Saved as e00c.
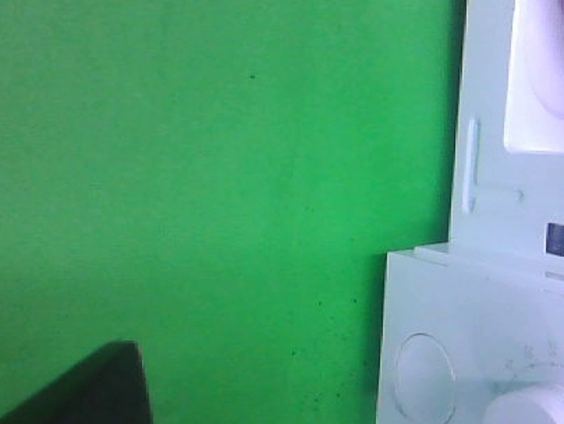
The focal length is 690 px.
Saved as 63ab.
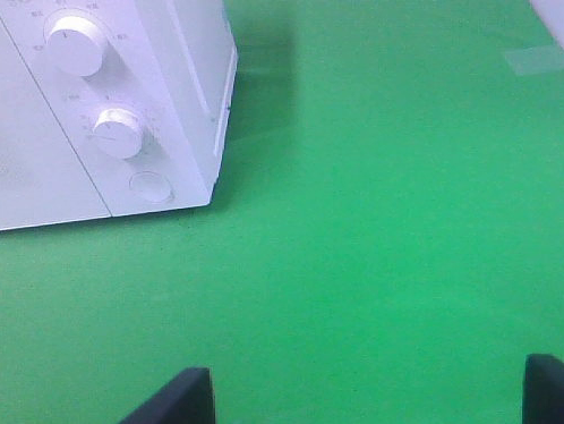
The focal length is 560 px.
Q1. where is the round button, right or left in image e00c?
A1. right

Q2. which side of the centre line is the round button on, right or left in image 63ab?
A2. left

